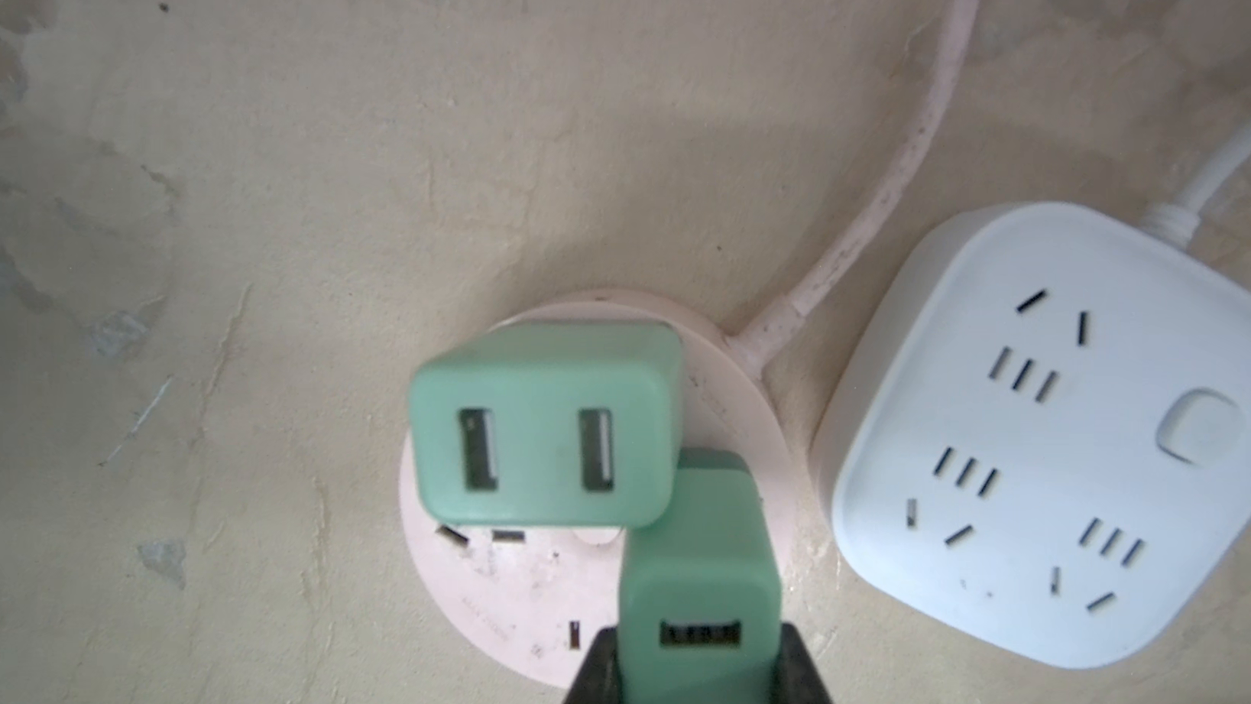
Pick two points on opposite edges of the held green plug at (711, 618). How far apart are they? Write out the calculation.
Physical size: about 2.4 cm
Edge pixels: (619, 616), (780, 621)
Size in the image = sqrt((780 - 619)^2 + (621 - 616)^2) = 161 px
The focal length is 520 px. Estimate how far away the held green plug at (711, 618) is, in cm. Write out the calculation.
Distance = focal length * physical size / size in the image = 520 * 2.4 / 161 = 7.8 cm
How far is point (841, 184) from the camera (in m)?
0.14
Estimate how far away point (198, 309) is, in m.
0.15
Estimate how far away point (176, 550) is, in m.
0.17
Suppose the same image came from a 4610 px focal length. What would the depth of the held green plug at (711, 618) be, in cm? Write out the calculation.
Distance = focal length * physical size / size in the image = 4610 * 2.4 / 161 = 68.7 cm
